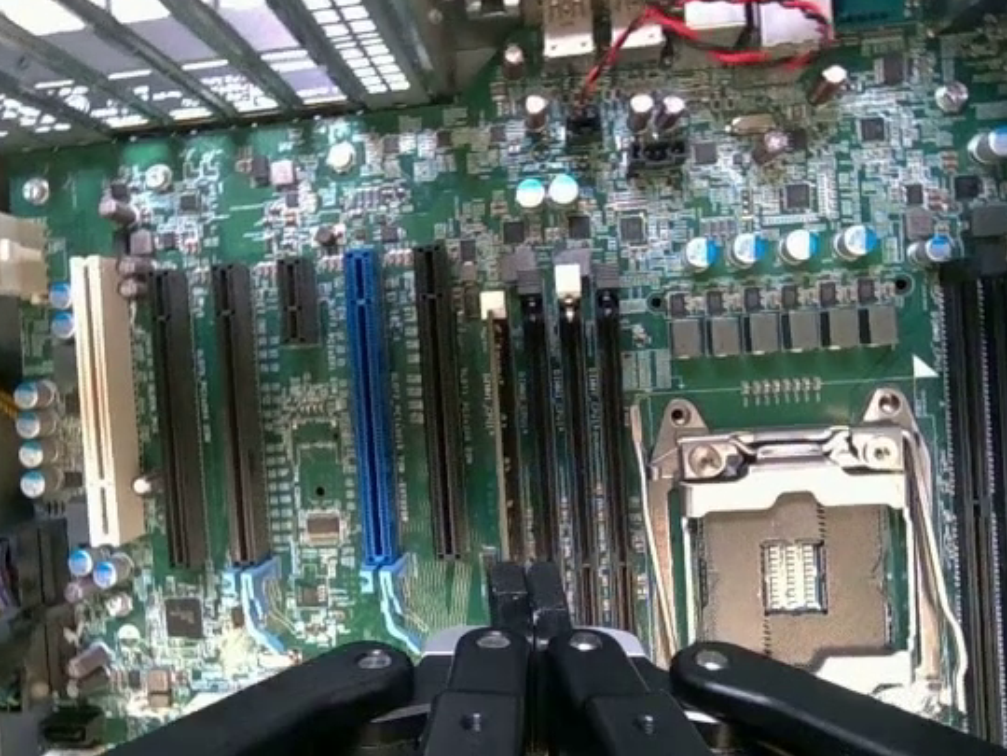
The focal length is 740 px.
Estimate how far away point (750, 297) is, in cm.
20.3
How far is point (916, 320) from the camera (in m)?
0.198
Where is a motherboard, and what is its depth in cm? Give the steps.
Pixel: (364, 359)
Opposite edges: (25, 364), (946, 343)
Size in the image = sqrt((946 - 25)^2 + (364 - 343)^2) = 921 px
Actual size: about 27.3 cm
Depth = focal length * actual size / size in the image = 740 * 27.3 / 921 = 21.9 cm
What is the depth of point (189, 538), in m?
0.218
